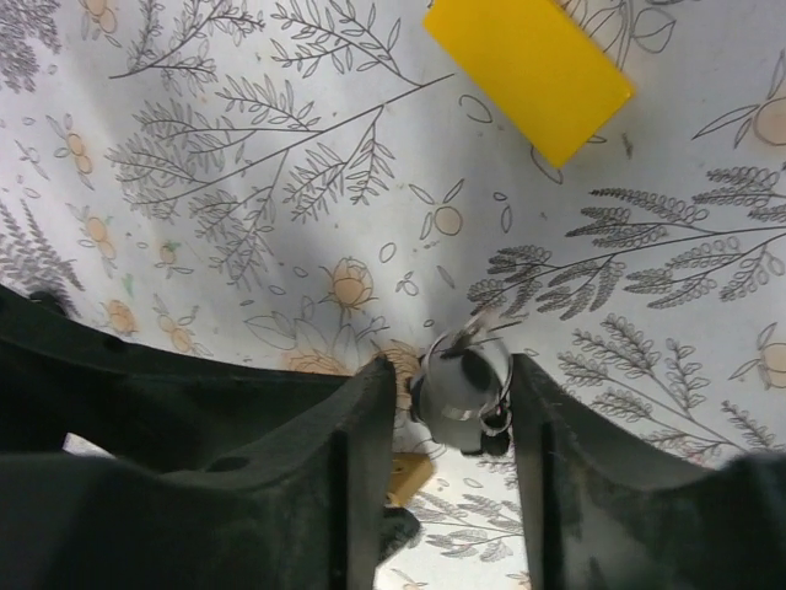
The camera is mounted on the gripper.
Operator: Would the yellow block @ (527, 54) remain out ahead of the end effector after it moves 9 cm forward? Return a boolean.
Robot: false
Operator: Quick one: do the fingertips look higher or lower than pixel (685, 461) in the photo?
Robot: higher
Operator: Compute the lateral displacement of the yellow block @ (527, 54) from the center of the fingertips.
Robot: 1.8 cm right
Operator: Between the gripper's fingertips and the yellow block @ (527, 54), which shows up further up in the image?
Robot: the yellow block @ (527, 54)
